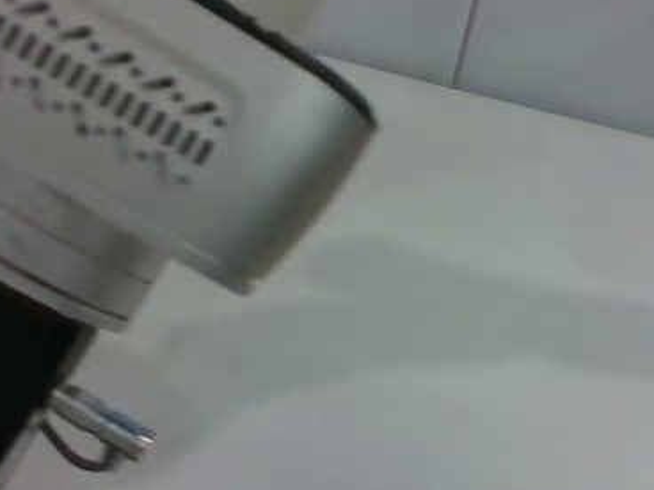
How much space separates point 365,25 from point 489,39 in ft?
0.324

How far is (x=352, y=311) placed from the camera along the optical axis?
559 mm

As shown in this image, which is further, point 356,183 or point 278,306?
point 356,183

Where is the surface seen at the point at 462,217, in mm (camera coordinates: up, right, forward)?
(17, 85, 680)

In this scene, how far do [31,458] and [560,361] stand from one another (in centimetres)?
27.2

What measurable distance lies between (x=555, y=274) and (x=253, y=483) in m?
0.275

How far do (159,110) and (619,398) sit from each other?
369 mm

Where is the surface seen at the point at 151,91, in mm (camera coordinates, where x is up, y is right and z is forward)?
(32, -36, 229)

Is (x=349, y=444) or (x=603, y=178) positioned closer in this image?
(x=349, y=444)

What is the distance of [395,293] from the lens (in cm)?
58.4

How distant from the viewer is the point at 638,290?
2.095ft

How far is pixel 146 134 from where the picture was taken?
0.229 m

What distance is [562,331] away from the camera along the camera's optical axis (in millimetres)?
581

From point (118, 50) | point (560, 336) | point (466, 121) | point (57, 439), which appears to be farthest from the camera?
point (466, 121)

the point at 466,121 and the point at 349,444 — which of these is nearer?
the point at 349,444

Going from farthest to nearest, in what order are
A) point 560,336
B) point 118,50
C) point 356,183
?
point 356,183 > point 560,336 > point 118,50

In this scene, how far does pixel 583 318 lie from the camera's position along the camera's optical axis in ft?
1.960

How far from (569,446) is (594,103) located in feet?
1.436

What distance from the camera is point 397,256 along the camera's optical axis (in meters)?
0.620

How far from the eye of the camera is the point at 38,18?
0.229m

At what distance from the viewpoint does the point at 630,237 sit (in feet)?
2.299

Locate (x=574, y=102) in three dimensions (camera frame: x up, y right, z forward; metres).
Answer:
(0.113, 0.197, 0.868)

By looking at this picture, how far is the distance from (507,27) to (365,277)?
1.111 feet
